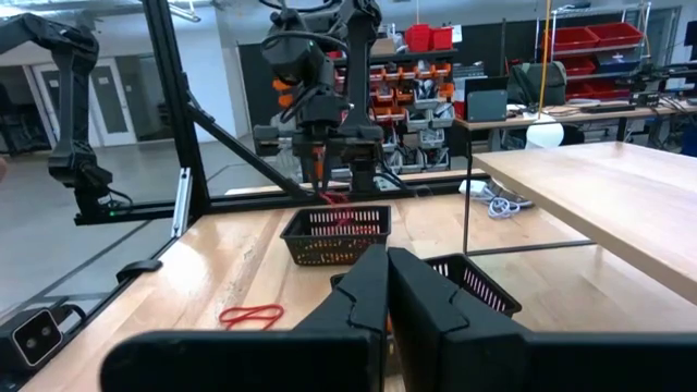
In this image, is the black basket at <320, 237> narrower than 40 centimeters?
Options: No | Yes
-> Yes
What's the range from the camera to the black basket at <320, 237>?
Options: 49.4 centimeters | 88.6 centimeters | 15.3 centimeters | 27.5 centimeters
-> 49.4 centimeters
